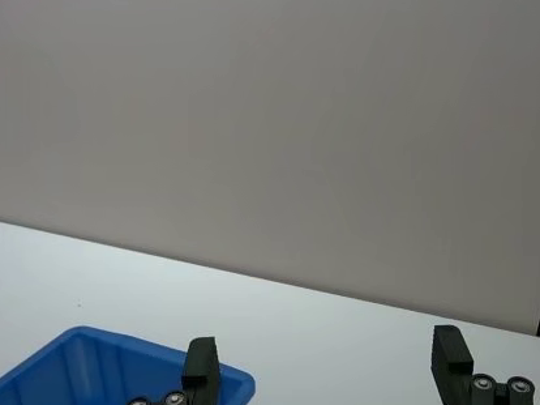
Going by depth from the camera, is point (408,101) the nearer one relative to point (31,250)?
Yes
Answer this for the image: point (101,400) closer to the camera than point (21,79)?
Yes
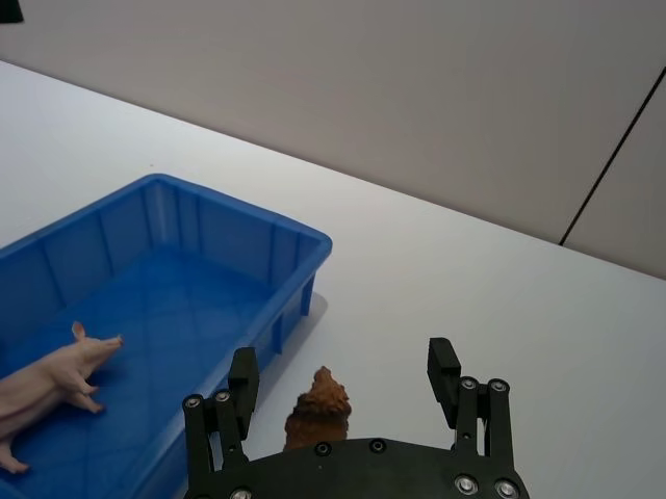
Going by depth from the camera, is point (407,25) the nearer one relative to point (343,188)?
Yes
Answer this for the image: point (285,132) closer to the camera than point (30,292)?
No
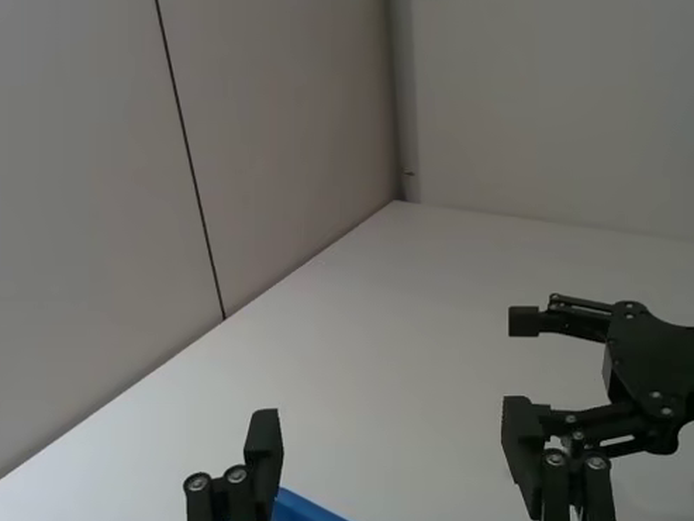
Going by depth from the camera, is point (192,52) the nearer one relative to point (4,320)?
No
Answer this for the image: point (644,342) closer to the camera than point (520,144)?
Yes
